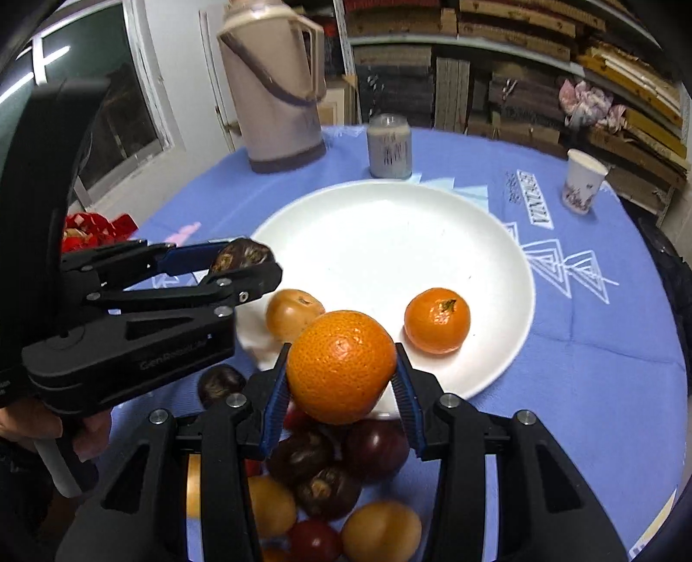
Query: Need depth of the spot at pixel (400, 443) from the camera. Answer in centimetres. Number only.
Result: 12.3
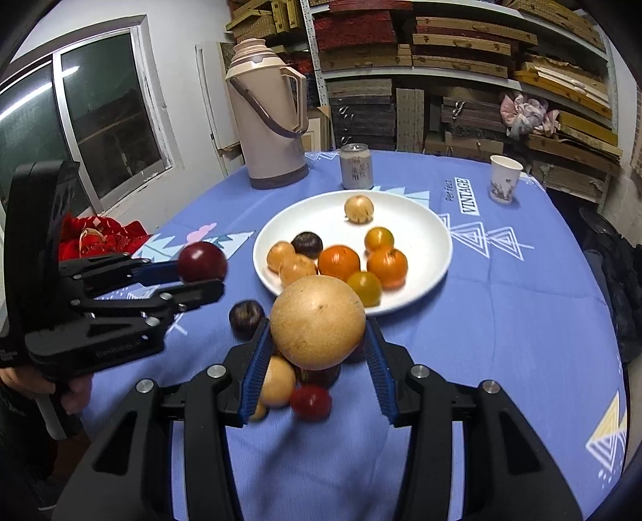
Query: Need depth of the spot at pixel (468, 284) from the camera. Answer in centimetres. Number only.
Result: 25.9
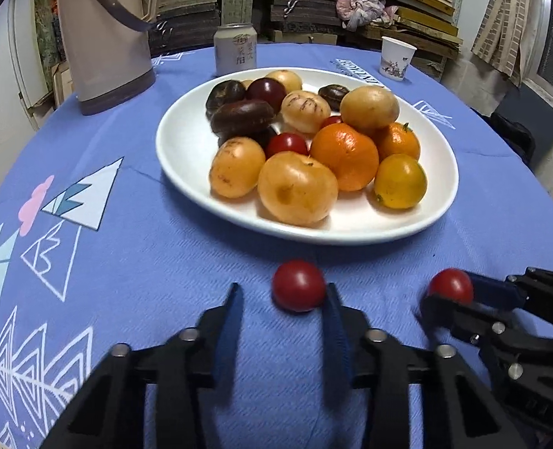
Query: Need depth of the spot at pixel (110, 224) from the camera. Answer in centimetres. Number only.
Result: 15.4
